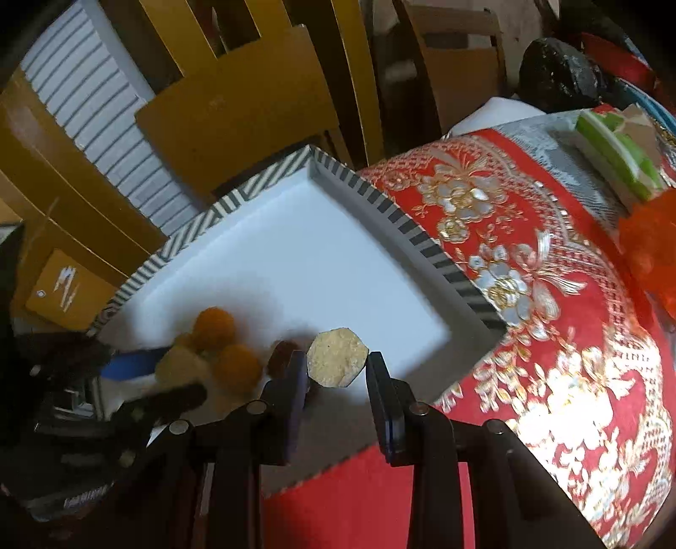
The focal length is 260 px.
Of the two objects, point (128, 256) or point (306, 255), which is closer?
point (306, 255)

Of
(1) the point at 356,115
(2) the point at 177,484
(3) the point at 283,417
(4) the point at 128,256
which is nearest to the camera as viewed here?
(2) the point at 177,484

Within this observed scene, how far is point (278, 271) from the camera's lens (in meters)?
0.21

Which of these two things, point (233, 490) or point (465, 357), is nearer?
point (233, 490)

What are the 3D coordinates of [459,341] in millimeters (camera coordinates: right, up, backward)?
(81, -32, -152)

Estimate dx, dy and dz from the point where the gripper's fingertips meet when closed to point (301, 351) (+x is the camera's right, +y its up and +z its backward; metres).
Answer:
(-0.016, 0.008, 0.010)

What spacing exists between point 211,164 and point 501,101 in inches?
31.05

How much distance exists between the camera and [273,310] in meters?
0.19

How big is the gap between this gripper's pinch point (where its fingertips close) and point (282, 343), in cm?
5.1

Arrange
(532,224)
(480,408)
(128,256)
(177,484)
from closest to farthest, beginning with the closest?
(177,484) < (480,408) < (532,224) < (128,256)

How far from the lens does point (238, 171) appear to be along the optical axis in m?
0.51

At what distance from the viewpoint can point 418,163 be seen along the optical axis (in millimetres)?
229

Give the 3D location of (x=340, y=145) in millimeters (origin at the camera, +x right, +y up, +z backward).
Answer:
(17, 354, -559)

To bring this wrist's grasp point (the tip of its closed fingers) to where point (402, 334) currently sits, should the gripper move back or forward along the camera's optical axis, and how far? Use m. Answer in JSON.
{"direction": "forward", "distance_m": 0.035}

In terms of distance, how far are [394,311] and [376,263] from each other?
0.04 m

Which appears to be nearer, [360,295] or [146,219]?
[360,295]

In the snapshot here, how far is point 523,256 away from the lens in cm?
16.7

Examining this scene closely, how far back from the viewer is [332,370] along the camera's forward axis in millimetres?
118

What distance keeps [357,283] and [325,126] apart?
0.49 m

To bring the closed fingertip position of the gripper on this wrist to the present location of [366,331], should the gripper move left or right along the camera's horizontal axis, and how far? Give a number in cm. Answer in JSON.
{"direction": "right", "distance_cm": 2.0}

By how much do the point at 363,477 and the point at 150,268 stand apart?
0.26 m

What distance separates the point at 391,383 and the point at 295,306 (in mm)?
113

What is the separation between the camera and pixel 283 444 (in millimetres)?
67

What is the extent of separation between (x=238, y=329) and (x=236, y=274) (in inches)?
1.99

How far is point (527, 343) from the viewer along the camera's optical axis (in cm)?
14.1

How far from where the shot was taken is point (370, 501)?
12.4 centimetres

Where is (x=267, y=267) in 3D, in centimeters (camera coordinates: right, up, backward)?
(-5.5, 2.0, -21.1)
